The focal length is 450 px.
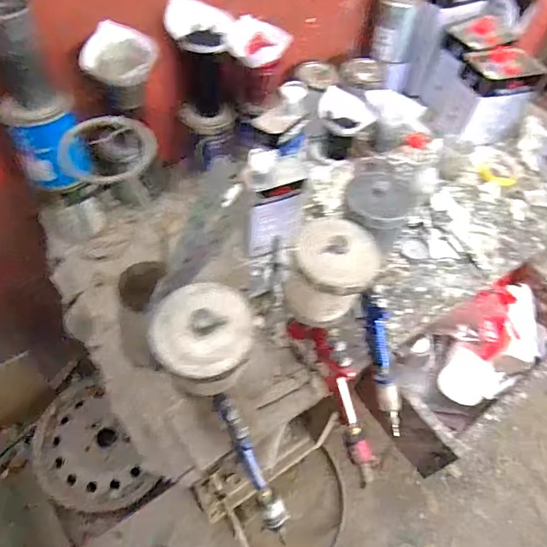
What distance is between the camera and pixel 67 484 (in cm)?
124.1

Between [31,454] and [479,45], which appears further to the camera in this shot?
[31,454]

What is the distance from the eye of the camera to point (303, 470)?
4.768 feet

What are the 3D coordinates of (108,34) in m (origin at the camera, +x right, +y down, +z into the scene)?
(-0.263, -0.381, 0.720)

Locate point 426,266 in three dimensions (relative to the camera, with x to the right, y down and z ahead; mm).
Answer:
(297, -13, 872)

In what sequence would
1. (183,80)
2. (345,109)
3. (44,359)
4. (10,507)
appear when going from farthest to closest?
(44,359)
(10,507)
(345,109)
(183,80)

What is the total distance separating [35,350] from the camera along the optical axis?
134.6 cm

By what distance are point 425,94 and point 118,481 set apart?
132.4 cm

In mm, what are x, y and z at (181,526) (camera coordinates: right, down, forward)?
(-264, 724, 1274)

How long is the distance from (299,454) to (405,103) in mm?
963

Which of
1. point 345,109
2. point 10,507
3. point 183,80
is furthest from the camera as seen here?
point 10,507

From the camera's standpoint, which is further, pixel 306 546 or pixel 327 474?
pixel 327 474

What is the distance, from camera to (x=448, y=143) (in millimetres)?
1016

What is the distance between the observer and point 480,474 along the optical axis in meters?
1.465

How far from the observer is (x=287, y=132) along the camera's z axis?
846mm

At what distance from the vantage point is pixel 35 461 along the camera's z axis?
1266 mm

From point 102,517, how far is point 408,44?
149.7 cm

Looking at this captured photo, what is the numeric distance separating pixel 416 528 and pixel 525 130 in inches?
46.06

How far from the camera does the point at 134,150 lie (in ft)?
2.866

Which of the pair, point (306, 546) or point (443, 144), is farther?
point (306, 546)

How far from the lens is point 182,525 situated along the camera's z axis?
1275 mm

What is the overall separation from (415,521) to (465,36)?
1.353 metres

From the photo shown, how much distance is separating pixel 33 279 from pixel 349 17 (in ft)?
3.539
